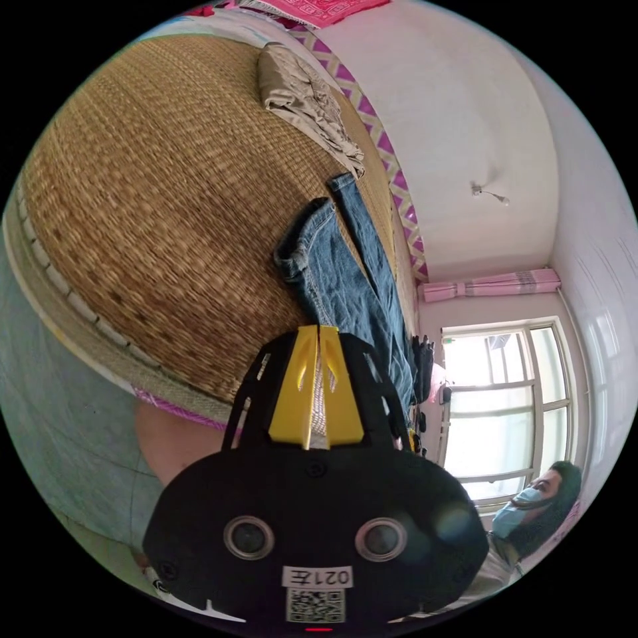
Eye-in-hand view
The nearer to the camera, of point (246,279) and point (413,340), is point (246,279).
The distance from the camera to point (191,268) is 0.1 m.
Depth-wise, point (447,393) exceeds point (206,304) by 1.7 m.
